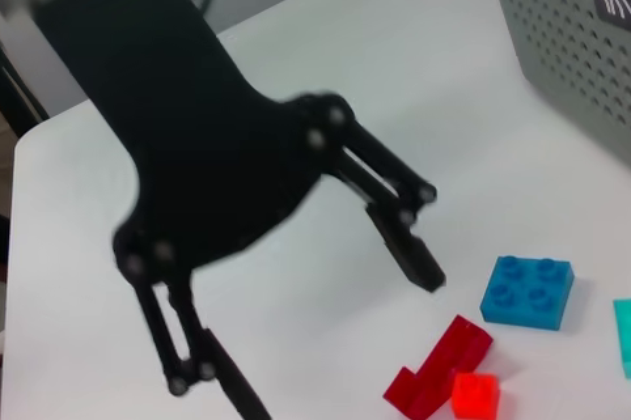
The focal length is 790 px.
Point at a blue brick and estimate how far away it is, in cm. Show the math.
Pixel: (526, 292)
Opposite edges: (522, 326), (531, 258)
Apparent size = √((531 − 522)² + (326 − 258)²) = 69 px
Real size ≈ 3.1 cm
Distance from the camera = focal length × real size ÷ apparent size = 790 × 3.1 ÷ 69 = 35.5 cm
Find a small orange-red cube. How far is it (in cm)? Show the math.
Pixel: (474, 397)
Opposite edges: (452, 397), (499, 397)
Apparent size = 499 − 452 = 47 px
Real size ≈ 1.8 cm
Distance from the camera = focal length × real size ÷ apparent size = 790 × 1.8 ÷ 47 = 30.3 cm
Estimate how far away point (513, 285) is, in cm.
34.4
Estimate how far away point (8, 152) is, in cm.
139.0
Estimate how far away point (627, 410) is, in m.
0.291
